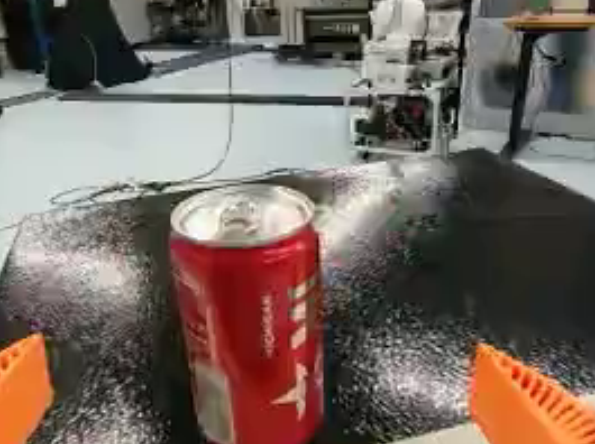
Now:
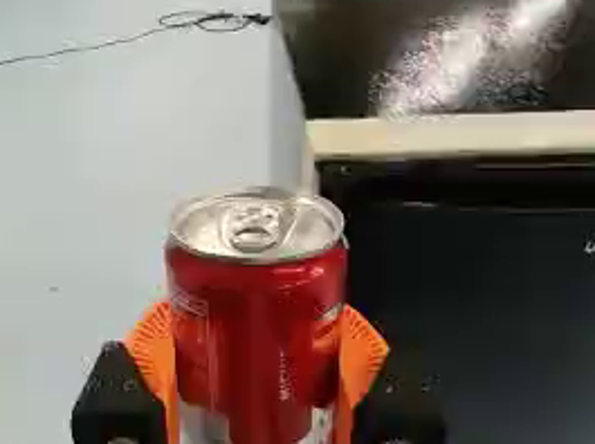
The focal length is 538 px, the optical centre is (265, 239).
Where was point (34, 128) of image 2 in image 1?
out of view
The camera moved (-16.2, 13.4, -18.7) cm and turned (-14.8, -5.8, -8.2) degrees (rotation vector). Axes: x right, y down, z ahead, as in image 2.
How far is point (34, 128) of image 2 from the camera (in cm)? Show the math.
Match in image 1: out of view, so can't triangulate
Depth: about 193.0 cm
